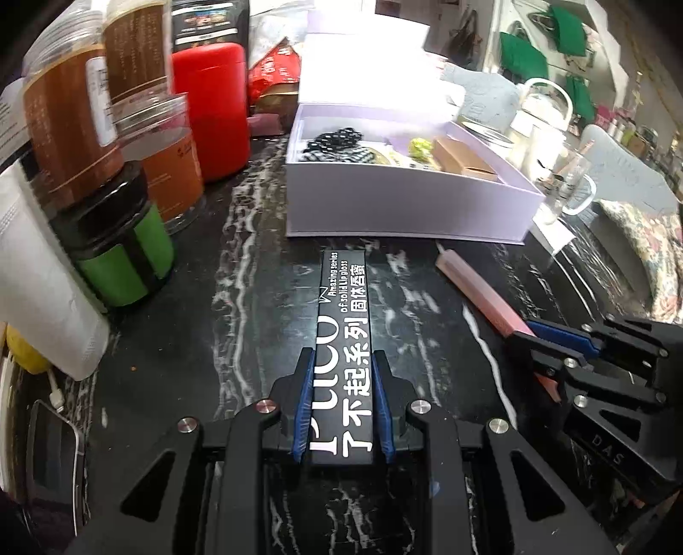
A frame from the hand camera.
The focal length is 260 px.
In photo terms, if a rope tied to the red canister is pulled leftwards, does the red canister move away from the centre or toward the centre?
(1) away from the centre (2) toward the centre
-> 1
If you counted objects on each side of the photo's vertical midline, which side's count, right or left, would include the red canister?
(1) right (2) left
-> 2
